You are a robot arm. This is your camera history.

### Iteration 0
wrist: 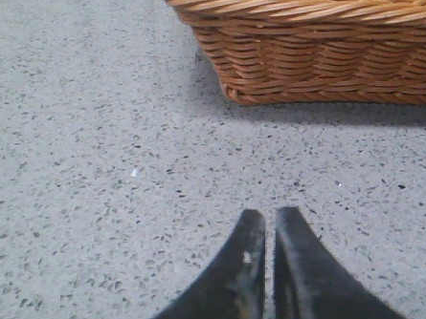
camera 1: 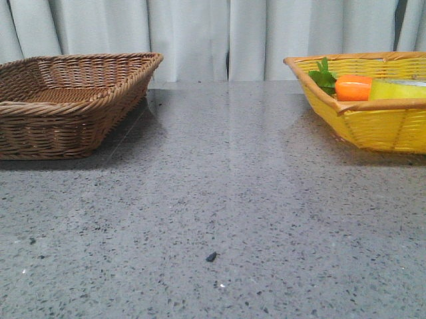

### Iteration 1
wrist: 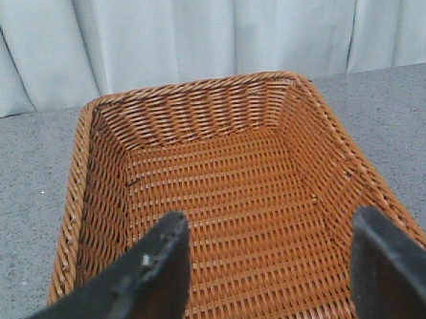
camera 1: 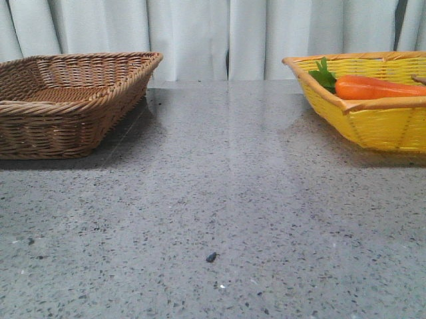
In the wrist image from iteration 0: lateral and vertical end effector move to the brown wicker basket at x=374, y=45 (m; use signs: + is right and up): +0.046, +0.036
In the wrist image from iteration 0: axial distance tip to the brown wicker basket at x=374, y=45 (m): 0.099
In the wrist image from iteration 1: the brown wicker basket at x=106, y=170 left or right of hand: left
